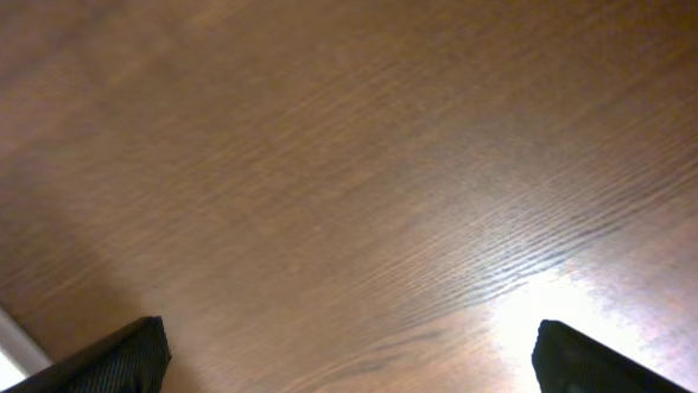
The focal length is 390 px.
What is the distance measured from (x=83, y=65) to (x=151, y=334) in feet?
0.779

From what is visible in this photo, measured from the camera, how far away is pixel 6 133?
0.254 metres

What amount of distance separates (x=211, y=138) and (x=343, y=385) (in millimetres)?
211

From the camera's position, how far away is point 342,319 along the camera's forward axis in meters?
0.290

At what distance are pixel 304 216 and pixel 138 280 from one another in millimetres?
129

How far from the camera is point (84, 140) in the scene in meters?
0.257

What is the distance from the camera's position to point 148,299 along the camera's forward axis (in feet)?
0.914

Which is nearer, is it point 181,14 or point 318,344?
point 181,14

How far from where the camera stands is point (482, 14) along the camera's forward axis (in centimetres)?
26.0

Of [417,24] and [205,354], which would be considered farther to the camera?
[205,354]

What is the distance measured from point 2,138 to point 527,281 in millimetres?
386

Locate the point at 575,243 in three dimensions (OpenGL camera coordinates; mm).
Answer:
(172, -36, -292)

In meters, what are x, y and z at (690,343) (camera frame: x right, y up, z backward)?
(0.278, -0.120, -0.313)

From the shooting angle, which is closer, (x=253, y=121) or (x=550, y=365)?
(x=550, y=365)

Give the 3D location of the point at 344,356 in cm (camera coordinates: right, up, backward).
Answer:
(-0.3, -12.3, -29.6)

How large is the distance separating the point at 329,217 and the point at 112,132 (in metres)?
0.158

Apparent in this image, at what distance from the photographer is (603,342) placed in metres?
0.308

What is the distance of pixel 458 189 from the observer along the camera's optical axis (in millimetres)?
279

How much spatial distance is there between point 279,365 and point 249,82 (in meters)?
0.209

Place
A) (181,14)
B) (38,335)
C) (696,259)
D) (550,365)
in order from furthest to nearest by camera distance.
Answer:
(696,259)
(38,335)
(181,14)
(550,365)

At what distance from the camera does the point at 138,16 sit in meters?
0.247

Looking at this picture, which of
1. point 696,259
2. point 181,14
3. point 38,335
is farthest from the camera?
point 696,259

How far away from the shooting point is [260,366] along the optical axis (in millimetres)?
293
